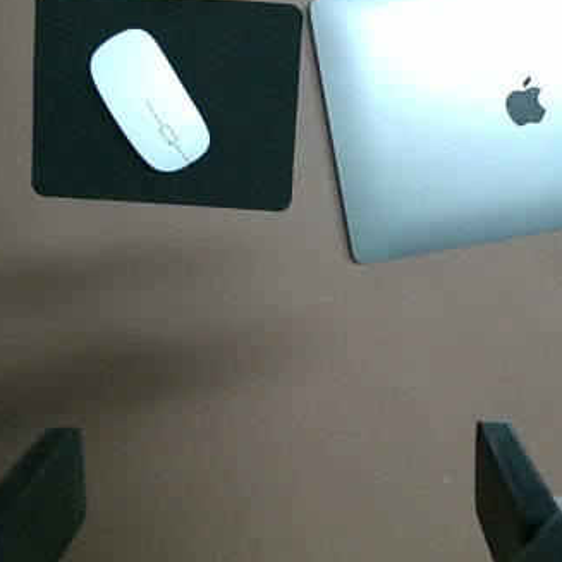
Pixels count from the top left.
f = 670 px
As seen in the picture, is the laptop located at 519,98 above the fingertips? Yes
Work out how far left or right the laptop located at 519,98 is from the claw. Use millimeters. Right 162mm
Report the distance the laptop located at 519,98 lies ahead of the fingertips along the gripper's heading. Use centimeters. ~36.5cm
